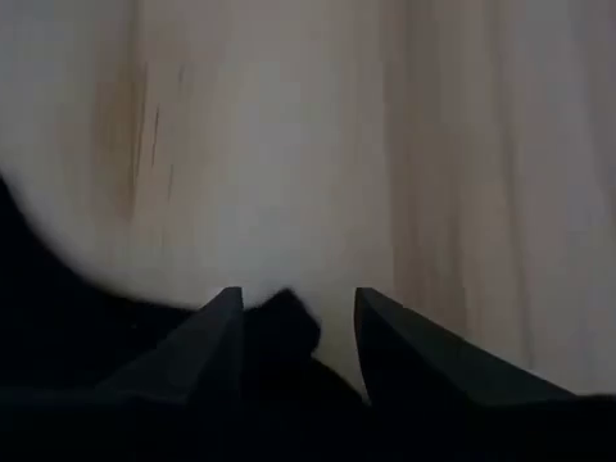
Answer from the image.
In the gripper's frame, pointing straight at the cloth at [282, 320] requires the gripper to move down.
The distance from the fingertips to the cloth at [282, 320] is 7cm.
